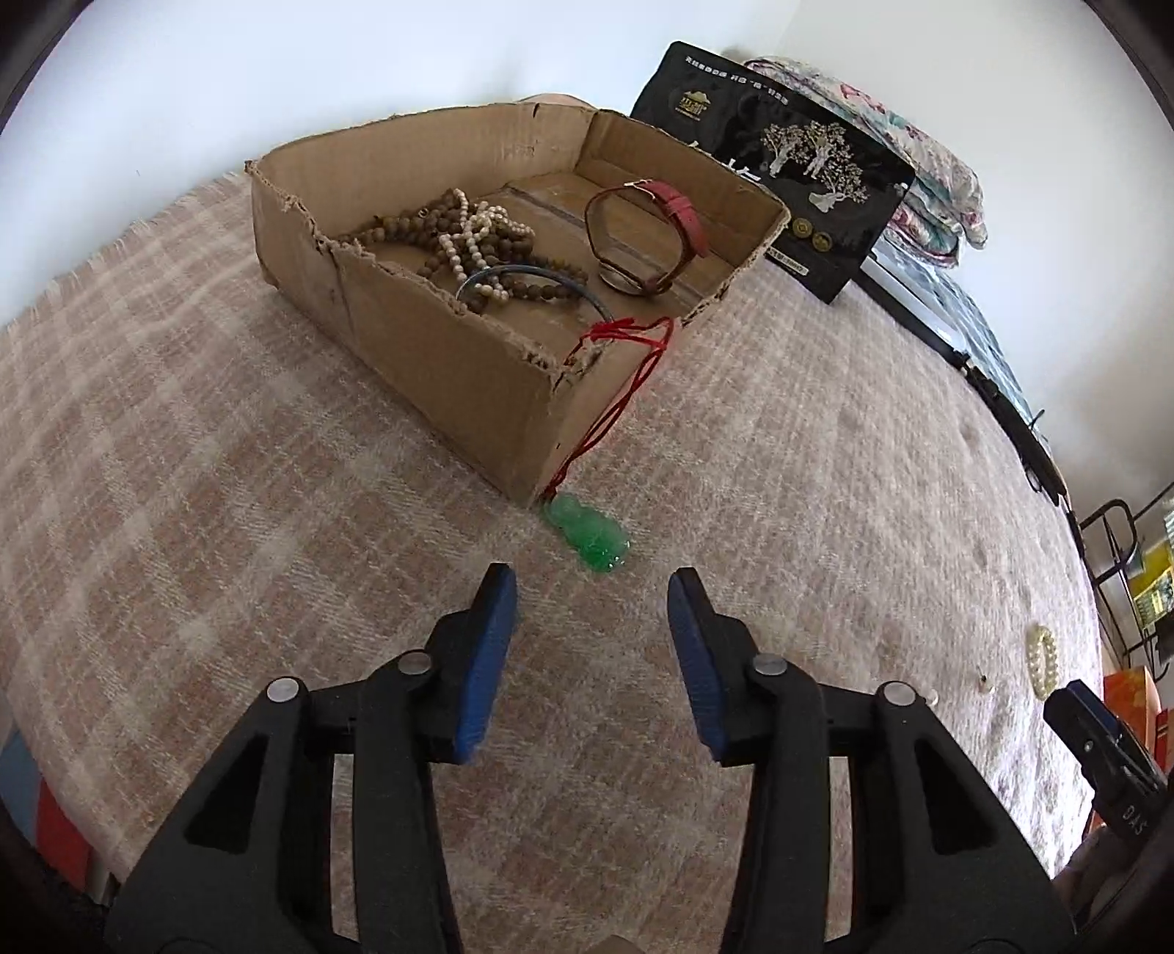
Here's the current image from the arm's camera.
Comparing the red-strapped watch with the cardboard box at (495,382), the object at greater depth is the red-strapped watch.
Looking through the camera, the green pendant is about 6 inches away.
